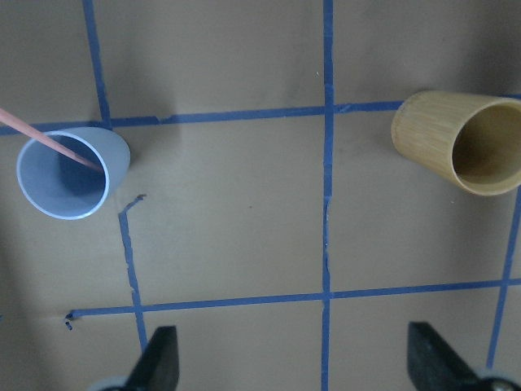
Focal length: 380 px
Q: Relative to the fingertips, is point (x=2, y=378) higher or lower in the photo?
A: In the photo, point (x=2, y=378) appears lower than the fingertips.
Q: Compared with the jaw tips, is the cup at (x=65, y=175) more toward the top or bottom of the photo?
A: The cup at (x=65, y=175) is closer to the top edge than the jaw tips.
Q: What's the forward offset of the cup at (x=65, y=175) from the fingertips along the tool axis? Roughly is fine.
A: Looks like 23 centimeters.
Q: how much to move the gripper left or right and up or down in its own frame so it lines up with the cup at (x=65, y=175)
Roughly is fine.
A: The gripper should go 21 centimeters left and 5 centimeters up.
